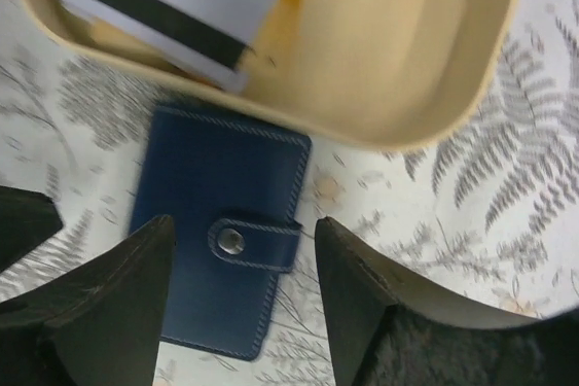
Straight-line range from the fingertips to the beige oval plastic dish at (444, 45): 12.9 centimetres.
